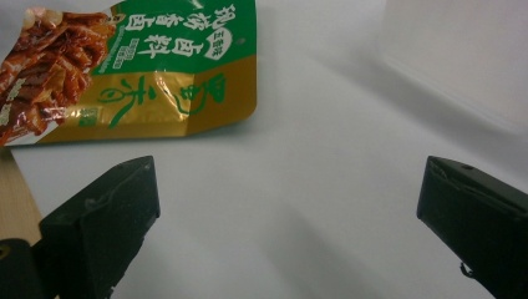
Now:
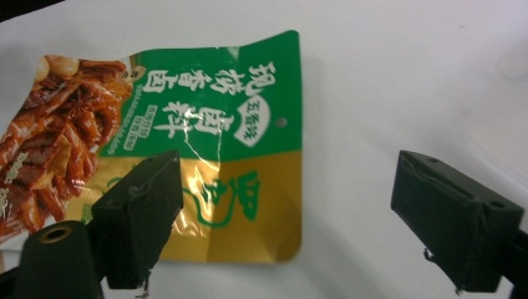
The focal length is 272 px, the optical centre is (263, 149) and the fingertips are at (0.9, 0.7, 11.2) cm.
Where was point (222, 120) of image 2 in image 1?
[194, 47]
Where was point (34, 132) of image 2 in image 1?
[28, 64]
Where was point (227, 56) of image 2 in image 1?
[195, 4]
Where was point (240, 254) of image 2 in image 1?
[212, 124]
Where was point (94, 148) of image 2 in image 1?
[86, 70]
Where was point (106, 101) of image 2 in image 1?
[93, 39]
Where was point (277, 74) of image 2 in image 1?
[236, 11]
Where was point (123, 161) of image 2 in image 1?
[113, 76]
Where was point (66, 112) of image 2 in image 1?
[57, 48]
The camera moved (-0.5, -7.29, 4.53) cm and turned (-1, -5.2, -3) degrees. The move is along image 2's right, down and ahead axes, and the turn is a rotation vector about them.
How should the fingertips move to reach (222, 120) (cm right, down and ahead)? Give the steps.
In image 1: (194, 47)
Lens distortion: small
Without the rotation = (194, 47) rotated by (1, 5.2, 3) degrees = (225, 41)
Parallax in y = 41 - 120 = -79 px
Pixels from centre = 41 - 149 = -108 px
Depth = (focal length · move down - pixels from centre · move ahead) / parallax = (272 · (-7.29) - (-108) · 4.53) / (-79) = (-1982.88 - (-489.24)) / (-79) = -1493.64 / (-79) = 18.9 cm
Right of the camera = (x - centre x) · depth / focal length = (222 - 263) · 18.9 / 272 = -2.8 cm
Down from the camera = (y - centre y) · depth / focal length = (120 - 149) · 18.9 / 272 = -2.0 cm
From the fingertips = (right, down, depth) - fingertips = (-2.8, -2.0, 18.9) - (0.9, 0.7, 11.2) = (-3.7, -2.7, 7.7) cm
Between the fingers? no
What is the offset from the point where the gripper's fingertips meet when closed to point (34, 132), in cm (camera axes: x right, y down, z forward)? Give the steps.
In image 1: (28, 64)
Lens distortion: small
Without the rotation = (28, 64) rotated by (1, 5.2, 3) degrees = (71, 54)
Parallax in y = 54 - 132 = -78 px
Pixels from centre = 54 - 149 = -95 px
Depth = (focal length · move down - pixels from centre · move ahead) / parallax = (272 · (-7.29) - (-95) · 4.53) / (-78) = (-1982.88 - (-430.35)) / (-78) = -1552.53 / (-78) = 19.9 cm
Right of the camera ≈ -17.0 cm
Down from the camera ≈ -1.2 cm
From the fingertips = (right, down, depth) - fingertips = (-17.0, -1.2, 19.9) - (0.9, 0.7, 11.2) = (-17.9, -1.9, 8.7) cm
Between the fingers? no
